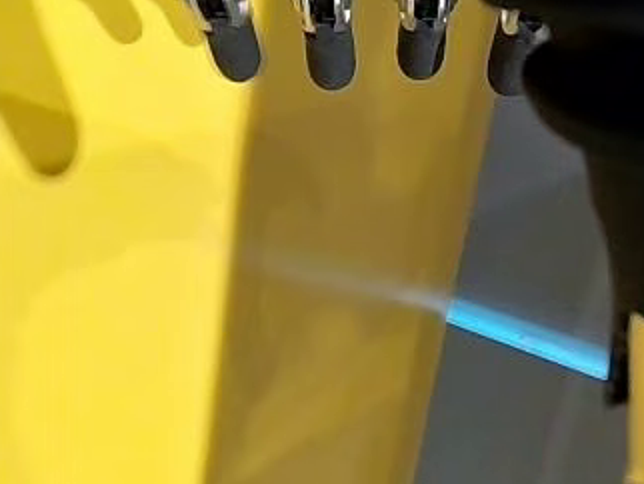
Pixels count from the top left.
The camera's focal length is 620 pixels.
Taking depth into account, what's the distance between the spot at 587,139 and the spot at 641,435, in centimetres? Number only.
3.6
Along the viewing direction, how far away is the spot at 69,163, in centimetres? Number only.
17.9
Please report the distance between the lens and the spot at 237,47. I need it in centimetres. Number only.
15.7
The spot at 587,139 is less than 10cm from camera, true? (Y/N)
Y
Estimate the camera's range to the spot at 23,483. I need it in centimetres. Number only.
20.3
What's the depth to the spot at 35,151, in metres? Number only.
0.170
